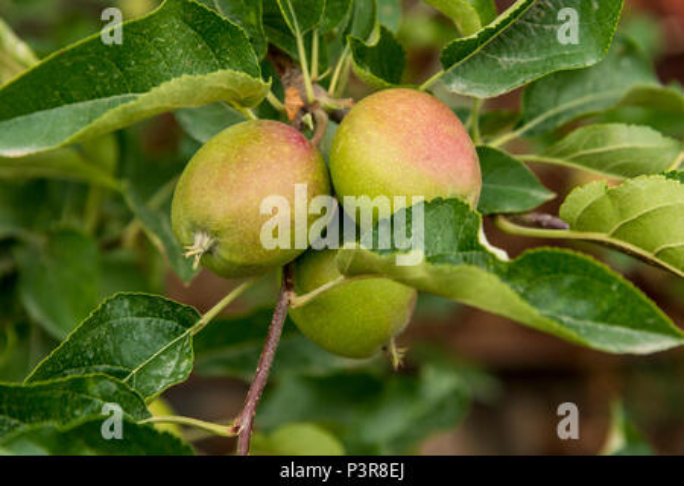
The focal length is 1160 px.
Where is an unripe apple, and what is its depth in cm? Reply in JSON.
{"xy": [242, 196], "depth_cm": 30.2}
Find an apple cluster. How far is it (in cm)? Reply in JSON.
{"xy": [354, 167], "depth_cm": 30.4}
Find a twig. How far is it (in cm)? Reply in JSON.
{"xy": [263, 365], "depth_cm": 31.0}
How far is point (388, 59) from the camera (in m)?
0.340
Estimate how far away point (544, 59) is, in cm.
31.9
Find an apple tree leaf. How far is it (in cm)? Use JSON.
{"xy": [128, 343], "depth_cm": 31.9}
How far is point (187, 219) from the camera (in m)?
0.312
